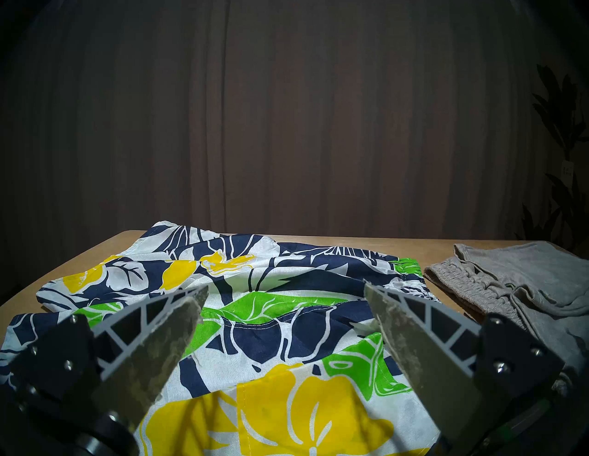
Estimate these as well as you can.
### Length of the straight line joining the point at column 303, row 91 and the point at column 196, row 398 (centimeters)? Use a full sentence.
distance from the point at column 303, row 91 to the point at column 196, row 398 is roughly 103.1 cm

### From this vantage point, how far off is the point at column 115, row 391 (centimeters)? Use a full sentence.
The depth of the point at column 115, row 391 is 4.8 cm.

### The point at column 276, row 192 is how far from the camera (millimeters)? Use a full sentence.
In camera coordinates, the point at column 276, row 192 has a depth of 1005 mm.

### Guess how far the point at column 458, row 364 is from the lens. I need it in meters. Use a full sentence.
The range from the camera to the point at column 458, row 364 is 0.051 m.

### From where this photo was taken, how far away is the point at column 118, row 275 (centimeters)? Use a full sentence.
The estimated depth of the point at column 118, row 275 from the camera is 27.4 cm.

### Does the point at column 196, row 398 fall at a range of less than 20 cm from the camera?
yes

